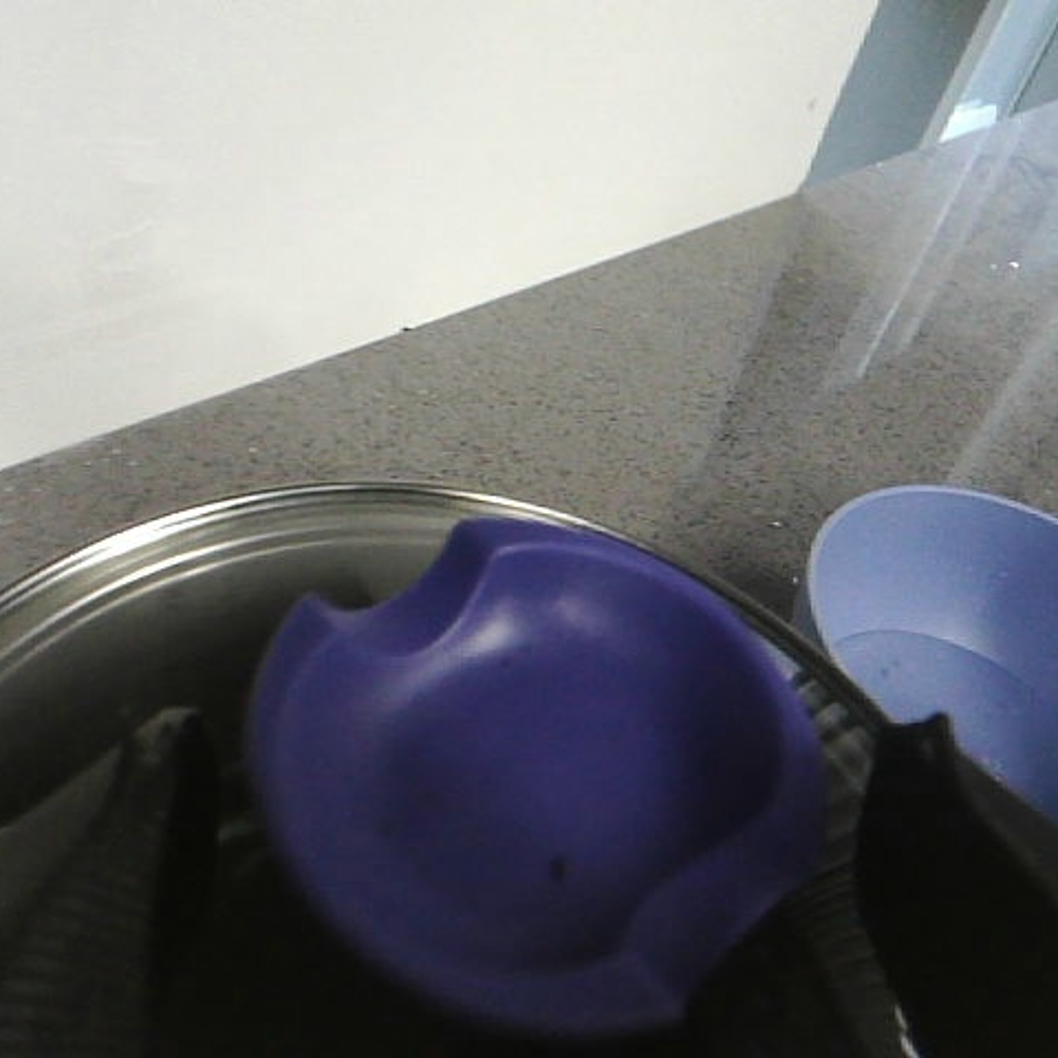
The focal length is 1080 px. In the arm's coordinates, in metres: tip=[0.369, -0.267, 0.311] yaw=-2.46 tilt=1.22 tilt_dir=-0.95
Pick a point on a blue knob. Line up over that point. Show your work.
Blue knob: at (538, 772)
Going straight down, the gripper lands at: (545, 797)
Error right in the picture ≈ -0.001 m
Error up in the picture ≈ 0.003 m
Picture right, in the arm's axes = (cos(yaw), sin(yaw)) = (cos(-2.46), sin(-2.46)) = (-0.777, -0.630)
Picture up, in the arm's axes = (-sin(yaw), cos(yaw)) = (0.630, -0.777)
Move = error right × picture right + error up × picture up = -0.001 × (-0.777, -0.630) + 0.003 × (0.630, -0.777) = (0.003, -0.002) m
Target = tip + move = (0.369, -0.267) + (0.003, -0.002) = (0.372, -0.269) m
Distance to move = √(0.003² + (-0.002)²) = 0.004 m
Lined up before the move (within 0.02 m)? 0.004 < 0.02, so yes
